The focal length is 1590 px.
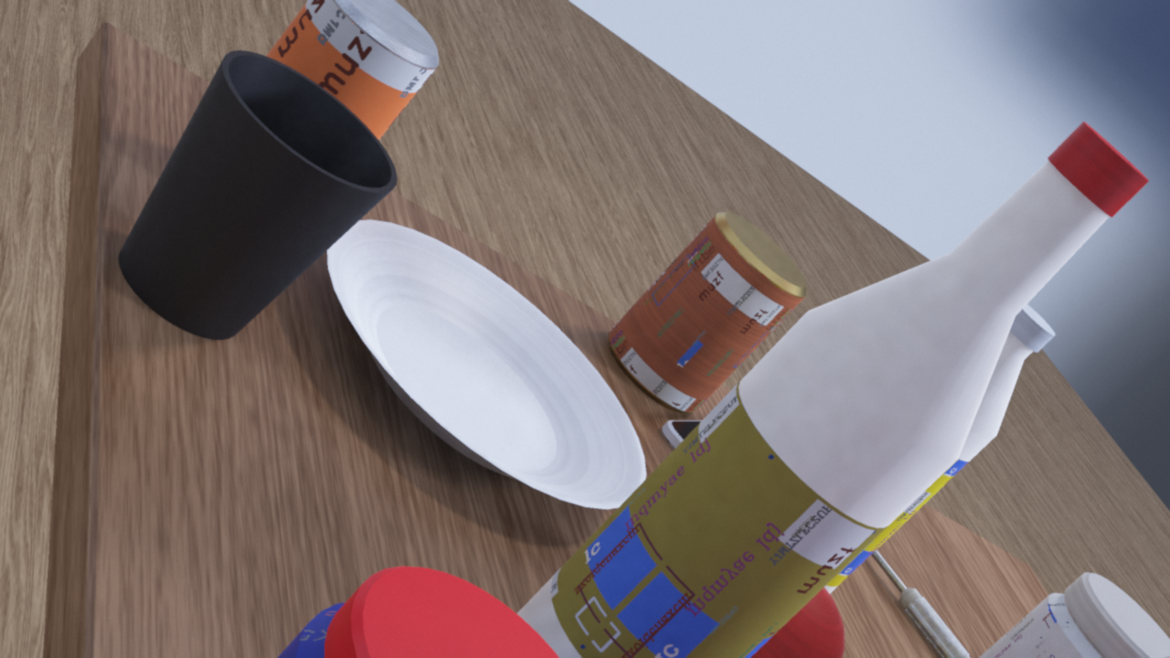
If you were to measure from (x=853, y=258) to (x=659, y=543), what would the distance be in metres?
4.954

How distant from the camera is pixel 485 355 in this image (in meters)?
0.840

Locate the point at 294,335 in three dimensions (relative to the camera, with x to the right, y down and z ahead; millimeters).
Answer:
(-132, 3, 721)

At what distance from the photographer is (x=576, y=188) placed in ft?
12.465

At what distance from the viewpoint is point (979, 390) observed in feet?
1.831

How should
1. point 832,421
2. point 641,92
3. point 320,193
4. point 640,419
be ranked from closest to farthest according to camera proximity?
point 832,421, point 320,193, point 640,419, point 641,92

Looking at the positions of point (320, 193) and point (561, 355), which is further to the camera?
point (561, 355)

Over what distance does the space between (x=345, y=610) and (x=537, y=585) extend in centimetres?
31.7

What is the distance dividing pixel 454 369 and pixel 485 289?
82mm

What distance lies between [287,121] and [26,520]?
3.416 feet

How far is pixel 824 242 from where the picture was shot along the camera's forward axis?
5304mm

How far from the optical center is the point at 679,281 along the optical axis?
956 millimetres

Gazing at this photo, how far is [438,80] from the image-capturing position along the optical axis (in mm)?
3697

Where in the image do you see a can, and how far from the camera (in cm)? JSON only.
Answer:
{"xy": [707, 313], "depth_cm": 94.6}

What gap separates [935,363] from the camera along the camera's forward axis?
546 mm

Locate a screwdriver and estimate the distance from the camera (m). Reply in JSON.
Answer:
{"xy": [924, 616], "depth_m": 0.983}

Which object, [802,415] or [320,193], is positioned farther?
[320,193]

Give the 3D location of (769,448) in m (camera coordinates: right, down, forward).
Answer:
(0.065, 0.042, 0.559)

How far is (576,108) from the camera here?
4391 mm
